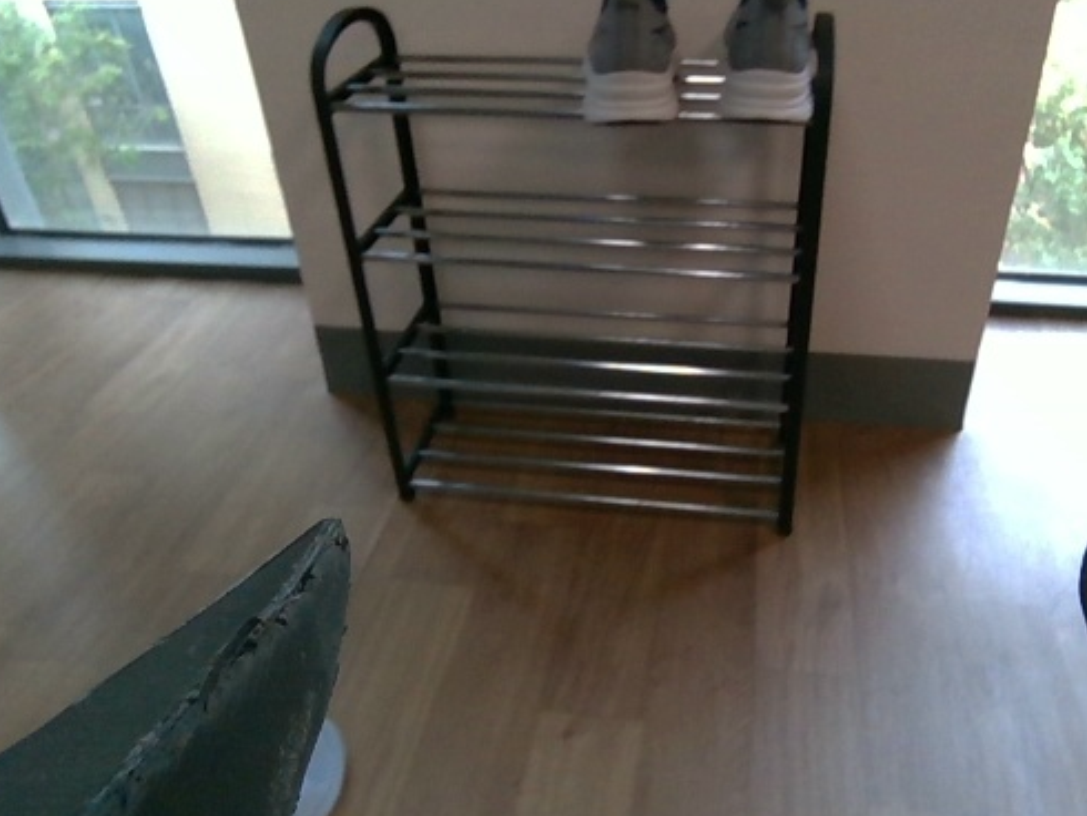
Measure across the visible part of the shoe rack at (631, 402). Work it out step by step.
Physical size: about 53.2 cm
Edge pixels: (348, 267), (814, 273)
Apparent size = sqrt((814 - 348)^2 + (273 - 267)^2) = 466 px
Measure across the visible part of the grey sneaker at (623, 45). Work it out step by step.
Physical size: about 7.8 cm
Edge pixels: (588, 45), (675, 45)
Apparent size = 675 - 588 = 87 px
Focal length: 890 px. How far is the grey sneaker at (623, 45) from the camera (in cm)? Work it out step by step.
Distance from the camera = focal length * physical size / apparent size = 890 * 7.8 / 87 = 79.8 cm
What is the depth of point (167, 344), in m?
1.37
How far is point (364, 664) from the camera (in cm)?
87.5
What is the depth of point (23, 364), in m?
1.32
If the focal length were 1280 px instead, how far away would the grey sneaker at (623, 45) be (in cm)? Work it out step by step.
Distance from the camera = focal length * physical size / apparent size = 1280 * 7.8 / 87 = 114.8 cm
